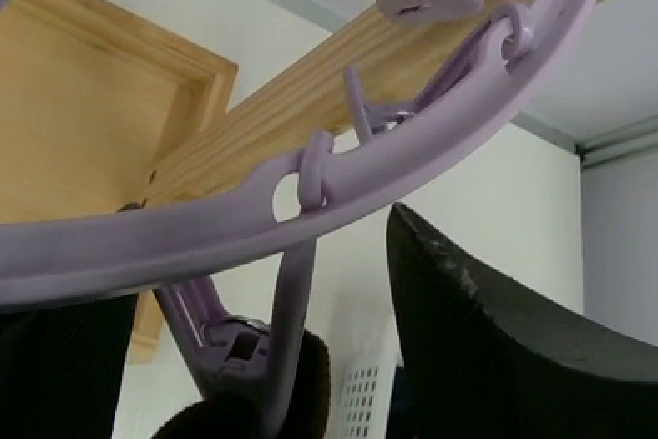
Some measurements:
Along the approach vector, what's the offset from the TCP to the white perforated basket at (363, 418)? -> approx. 5.7 centimeters
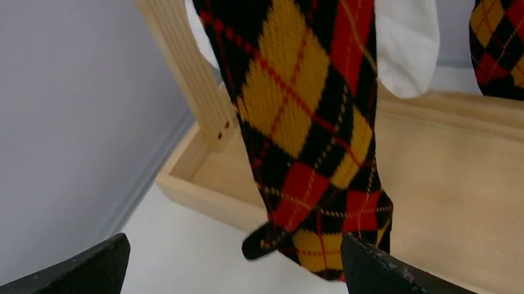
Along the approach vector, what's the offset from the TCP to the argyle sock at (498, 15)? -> approx. 25.6 centimeters
